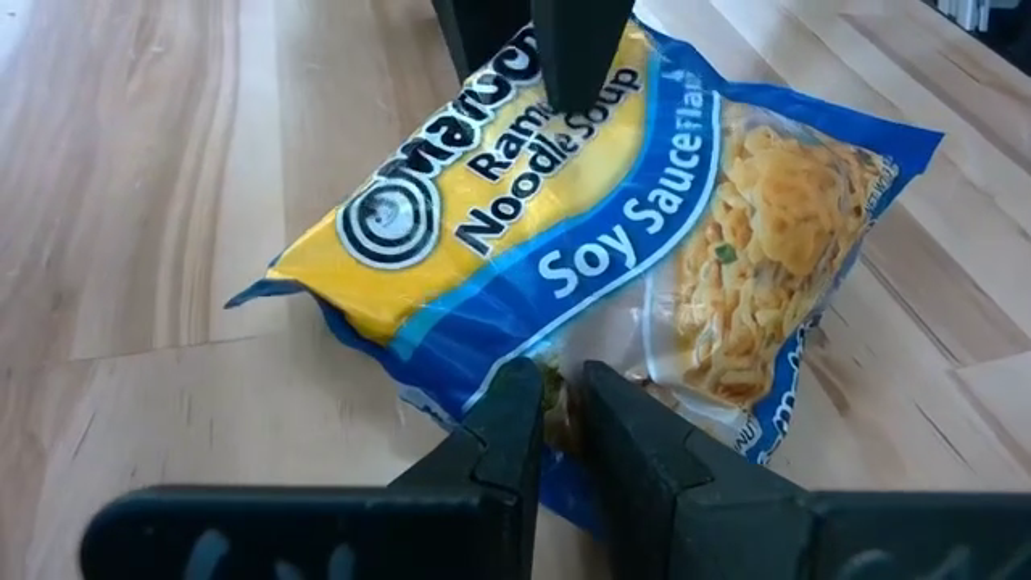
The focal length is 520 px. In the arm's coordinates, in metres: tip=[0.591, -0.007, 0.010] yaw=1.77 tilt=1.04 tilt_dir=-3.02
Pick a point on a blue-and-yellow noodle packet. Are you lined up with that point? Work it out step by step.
Blue-and-yellow noodle packet: pixel (629, 234)
Spot straight below the gripper: (567, 386)
Offset right in the picture ≈ 0.009 m
Offset up in the picture ≈ 0.023 m
Picture right, in the arm's axes = (cos(yaw), sin(yaw)) = (cos(1.77), sin(1.77)) = (-0.198, 0.980)
Picture up, in the arm's axes = (-sin(yaw), cos(yaw)) = (-0.980, -0.198)
Move = offset right × picture right + offset up × picture up = 0.009 × (-0.198, 0.980) + 0.023 × (-0.980, -0.198) = (-0.024, 0.004) m
New position = tip + move = (0.591, -0.007) + (-0.024, 0.004) = (0.567, -0.003) m
Distance to move = √((-0.024)² + 0.004²) = 0.024 m
Lined up (within 0.02 m)? 0.024 ≥ 0.02, so no
